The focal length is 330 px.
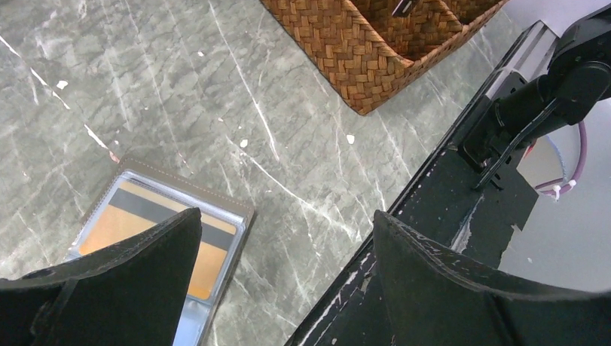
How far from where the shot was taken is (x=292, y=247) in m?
0.26

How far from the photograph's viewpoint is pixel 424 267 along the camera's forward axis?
0.09m

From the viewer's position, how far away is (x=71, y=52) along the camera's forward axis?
25.1cm

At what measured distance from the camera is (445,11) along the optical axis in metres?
0.33

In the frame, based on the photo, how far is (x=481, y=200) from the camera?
13.78 inches

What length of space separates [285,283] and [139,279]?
6.70 inches

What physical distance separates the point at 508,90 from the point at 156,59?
1.427 feet

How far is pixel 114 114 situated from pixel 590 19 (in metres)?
0.44

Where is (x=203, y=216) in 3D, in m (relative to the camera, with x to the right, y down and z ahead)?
(-0.074, 0.031, 0.232)

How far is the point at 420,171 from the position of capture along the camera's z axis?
34.7cm

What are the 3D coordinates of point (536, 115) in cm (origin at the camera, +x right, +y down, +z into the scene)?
(25.3, -6.3, 35.7)

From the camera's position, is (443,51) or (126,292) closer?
(126,292)

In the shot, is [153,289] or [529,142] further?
[529,142]

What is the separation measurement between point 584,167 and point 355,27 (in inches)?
15.68

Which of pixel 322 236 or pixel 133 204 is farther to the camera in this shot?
pixel 322 236

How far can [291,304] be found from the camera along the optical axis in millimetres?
244

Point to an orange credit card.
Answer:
(143, 221)

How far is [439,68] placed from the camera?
416 mm
